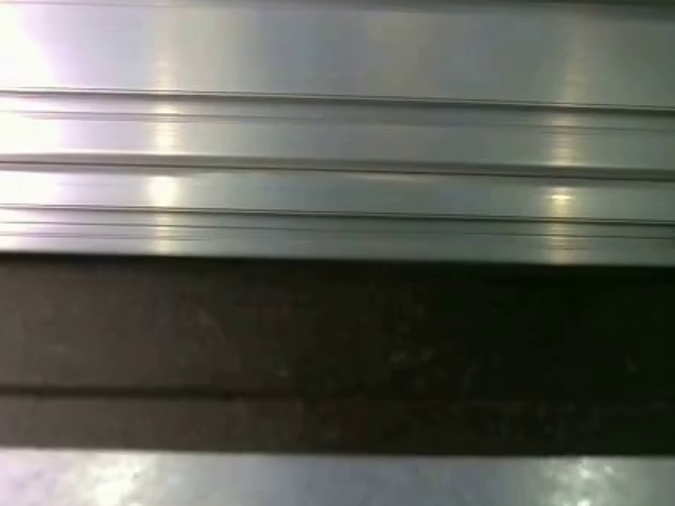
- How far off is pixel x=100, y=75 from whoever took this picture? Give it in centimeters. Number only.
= 21.4
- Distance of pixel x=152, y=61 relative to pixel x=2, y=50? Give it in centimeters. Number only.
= 5.3
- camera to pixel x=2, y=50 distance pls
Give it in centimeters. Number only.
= 21.3
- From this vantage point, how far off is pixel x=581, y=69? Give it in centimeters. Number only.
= 21.4
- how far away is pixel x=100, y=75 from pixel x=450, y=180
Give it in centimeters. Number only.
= 12.8
